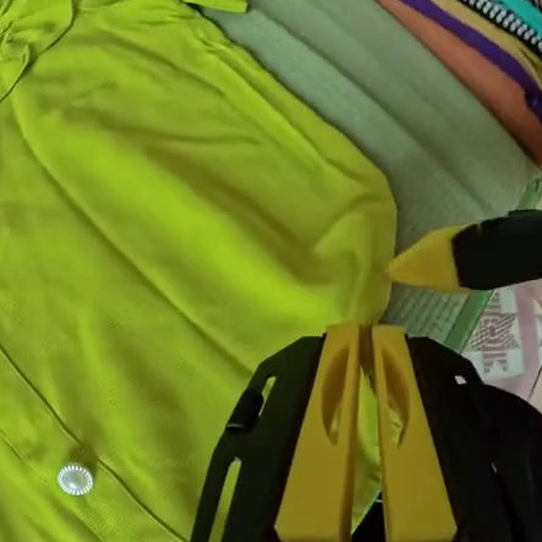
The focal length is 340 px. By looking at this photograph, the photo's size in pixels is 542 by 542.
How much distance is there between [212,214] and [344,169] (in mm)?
85

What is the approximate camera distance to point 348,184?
0.673 ft

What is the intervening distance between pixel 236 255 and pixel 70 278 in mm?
92

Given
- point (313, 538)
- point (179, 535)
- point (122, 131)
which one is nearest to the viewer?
point (313, 538)

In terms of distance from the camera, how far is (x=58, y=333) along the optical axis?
0.167 metres

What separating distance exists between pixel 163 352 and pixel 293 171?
125 millimetres

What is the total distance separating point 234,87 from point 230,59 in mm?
25

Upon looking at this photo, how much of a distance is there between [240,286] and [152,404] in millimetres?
74

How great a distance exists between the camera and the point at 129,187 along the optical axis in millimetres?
192

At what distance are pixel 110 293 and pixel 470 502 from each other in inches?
7.10

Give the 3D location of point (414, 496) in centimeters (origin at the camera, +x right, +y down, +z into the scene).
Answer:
(2.8, 4.6, 5.6)

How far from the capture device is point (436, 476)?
0.059m

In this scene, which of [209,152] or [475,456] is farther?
[209,152]

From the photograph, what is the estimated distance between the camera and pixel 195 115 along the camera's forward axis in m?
0.214

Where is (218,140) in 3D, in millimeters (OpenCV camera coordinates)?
(-34, -80, 210)

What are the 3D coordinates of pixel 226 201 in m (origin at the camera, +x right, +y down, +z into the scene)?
(-0.025, -0.038, 0.192)

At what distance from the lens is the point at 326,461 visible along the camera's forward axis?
2.73 inches

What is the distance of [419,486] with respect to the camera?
0.190 ft

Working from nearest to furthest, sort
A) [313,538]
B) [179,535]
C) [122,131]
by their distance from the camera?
[313,538] < [179,535] < [122,131]

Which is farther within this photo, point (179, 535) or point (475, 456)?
point (179, 535)

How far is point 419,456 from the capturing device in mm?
65

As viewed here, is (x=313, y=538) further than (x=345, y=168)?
No

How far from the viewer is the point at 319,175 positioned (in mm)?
207
